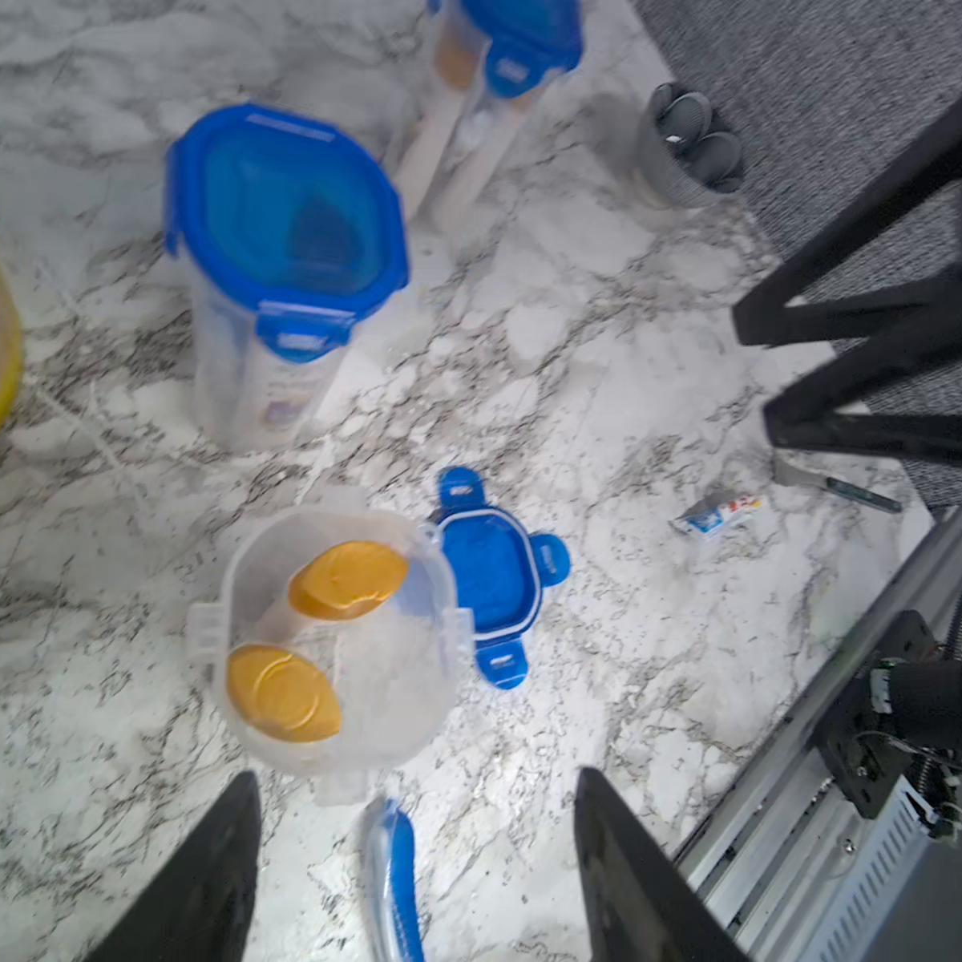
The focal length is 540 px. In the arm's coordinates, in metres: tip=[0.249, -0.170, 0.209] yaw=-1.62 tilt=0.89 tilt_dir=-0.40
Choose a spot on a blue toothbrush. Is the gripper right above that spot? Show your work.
Blue toothbrush: pixel (395, 875)
Spot straight below the gripper: (251, 731)
Offset right in the picture ≈ 0.073 m
Offset up in the picture ≈ -0.060 m
Picture right, in the arm's axes = (cos(yaw), sin(yaw)) = (cos(-1.62), sin(-1.62)) = (-0.049, -0.999)
Picture up, in the arm's axes = (-sin(yaw), cos(yaw)) = (0.999, -0.049)
Move = offset right × picture right + offset up × picture up = 0.073 × (-0.049, -0.999) + (-0.060) × (0.999, -0.049) = (-0.064, -0.070) m
Goal = tip + move = (0.249, -0.170) + (-0.064, -0.070) = (0.185, -0.240) m
Length of the move = √((-0.064)² + (-0.070)²) = 0.095 m
Lined up (within 0.02 m)? 0.095 ≥ 0.02, so no
